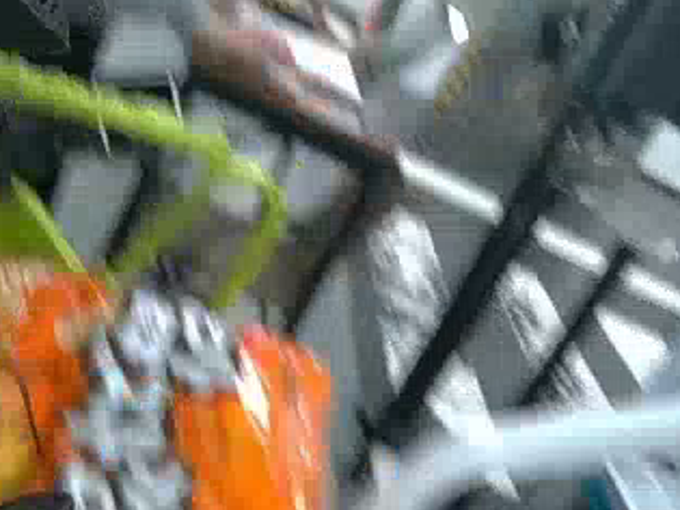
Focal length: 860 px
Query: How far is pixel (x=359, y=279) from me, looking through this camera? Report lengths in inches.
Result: The depth is 132 in.
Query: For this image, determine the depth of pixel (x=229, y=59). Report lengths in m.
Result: Around 1.27 m.
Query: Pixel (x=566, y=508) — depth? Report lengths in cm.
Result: The camera is 246 cm from pixel (x=566, y=508).
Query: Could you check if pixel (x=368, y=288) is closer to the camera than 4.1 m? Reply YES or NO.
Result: YES
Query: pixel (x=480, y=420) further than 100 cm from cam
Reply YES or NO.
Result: YES
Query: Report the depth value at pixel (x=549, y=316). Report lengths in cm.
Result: 387 cm, roughly.
